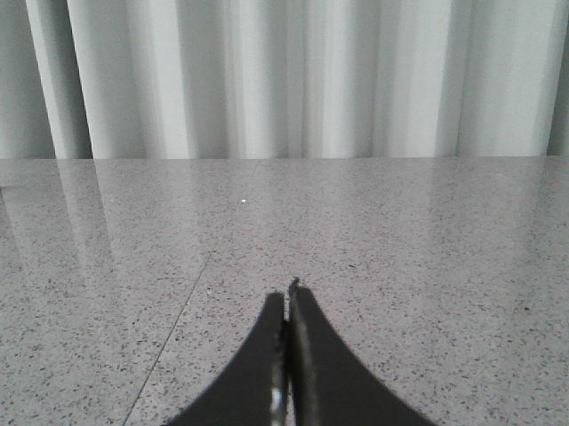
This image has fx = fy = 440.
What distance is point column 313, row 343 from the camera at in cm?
approx. 8.5 cm
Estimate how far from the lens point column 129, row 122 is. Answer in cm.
approx. 73.1 cm
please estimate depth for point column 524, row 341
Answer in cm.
approx. 26.8 cm
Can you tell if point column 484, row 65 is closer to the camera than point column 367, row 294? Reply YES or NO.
NO
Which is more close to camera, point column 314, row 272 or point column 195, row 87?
point column 314, row 272
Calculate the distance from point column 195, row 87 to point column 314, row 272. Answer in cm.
approx. 43.7 cm
